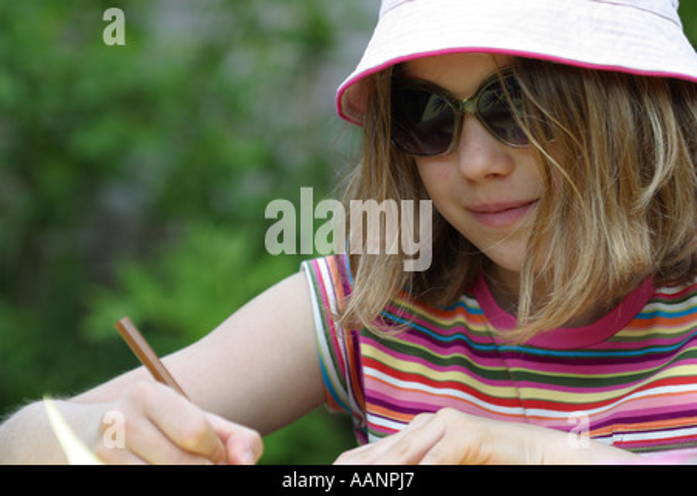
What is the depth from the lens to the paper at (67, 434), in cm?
116.8
